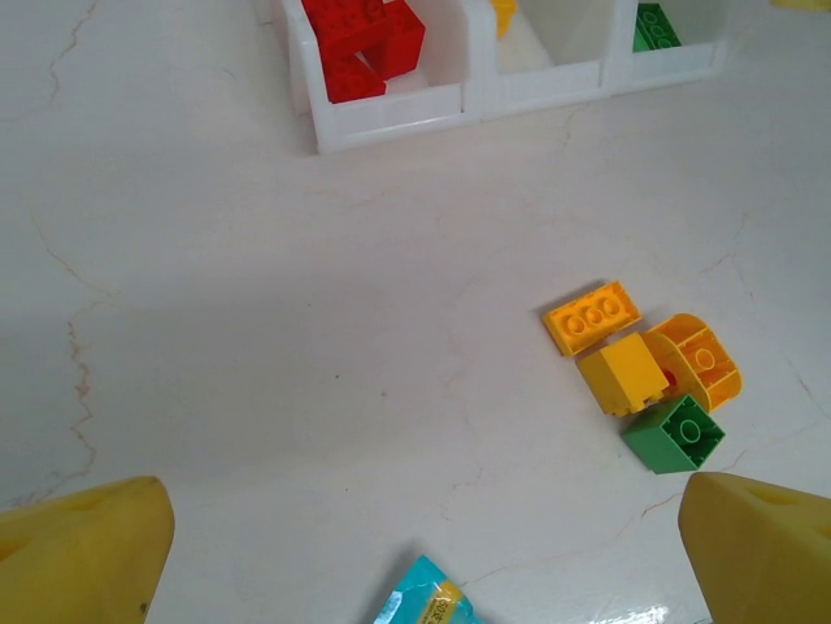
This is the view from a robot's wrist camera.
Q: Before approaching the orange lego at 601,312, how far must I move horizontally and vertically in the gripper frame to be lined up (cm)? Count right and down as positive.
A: [12.1, 7.7]
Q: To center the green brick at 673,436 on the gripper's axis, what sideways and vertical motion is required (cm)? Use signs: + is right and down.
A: [14.9, 12.4]
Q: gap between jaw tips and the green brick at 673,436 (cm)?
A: 25.9
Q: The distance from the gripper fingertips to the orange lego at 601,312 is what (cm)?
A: 27.9
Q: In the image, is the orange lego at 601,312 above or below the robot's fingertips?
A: above
